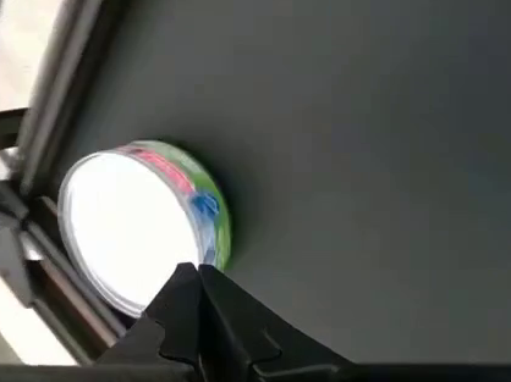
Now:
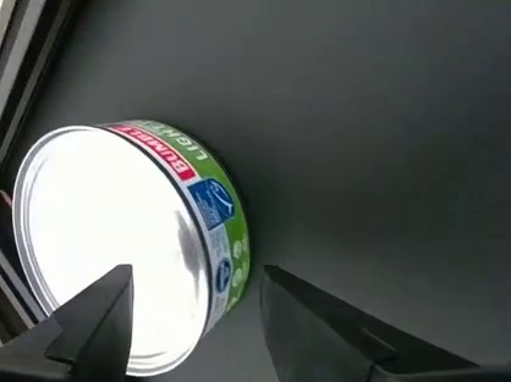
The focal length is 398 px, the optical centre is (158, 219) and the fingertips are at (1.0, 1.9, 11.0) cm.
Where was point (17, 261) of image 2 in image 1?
[65, 251]
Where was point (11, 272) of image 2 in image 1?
[61, 260]
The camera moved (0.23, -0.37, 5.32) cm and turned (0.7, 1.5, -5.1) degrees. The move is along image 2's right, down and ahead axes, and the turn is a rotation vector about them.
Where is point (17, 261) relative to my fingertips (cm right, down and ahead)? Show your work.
Match in image 1: (65, 251)
Lens distortion: small
Corrected for the turn = (65, 251) rotated by (-0.7, -1.5, 5.1) degrees = (51, 247)
Parallax in x = 51 - 17 = 34 px
Pixels from centre = 51 - 158 = -107 px
Depth = (focal length · move right - pixels from centre · move ahead) / parallax = (398 · 0.23 - (-107) · 5.32) / 34 = (91.54 - (-569.24)) / 34 = 660.78 / 34 = 19.4 cm
Right of the camera = (x - centre x) · depth / focal length = (17 - 158) · 19.4 / 398 = -6.9 cm
Down from the camera = (y - centre y) · depth / focal length = (261 - 219) · 19.4 / 398 = 2.0 cm
Offset = (right, down, depth) - fingertips = (-6.9, 2.0, 19.4) - (1.0, 1.9, 11.0) = (-7.9, 0.1, 8.4) cm
Between the fingers? no
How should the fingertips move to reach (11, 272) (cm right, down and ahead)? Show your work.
Match in image 1: (61, 260)
Lens distortion: small
Corrected for the turn = (61, 260) rotated by (-0.7, -1.5, 5.1) degrees = (46, 256)
Parallax in x = 46 - 11 = 35 px
Pixels from centre = 46 - 158 = -112 px
Depth = (focal length · move right - pixels from centre · move ahead) / parallax = (398 · 0.23 - (-112) · 5.32) / 35 = (91.54 - (-595.84)) / 35 = 687.38 / 35 = 19.6 cm
Right of the camera = (x - centre x) · depth / focal length = (11 - 158) · 19.6 / 398 = -7.2 cm
Down from the camera = (y - centre y) · depth / focal length = (272 - 219) · 19.6 / 398 = 2.6 cm
Offset = (right, down, depth) - fingertips = (-7.2, 2.6, 19.6) - (1.0, 1.9, 11.0) = (-8.2, 0.7, 8.6) cm
Between the fingers? no
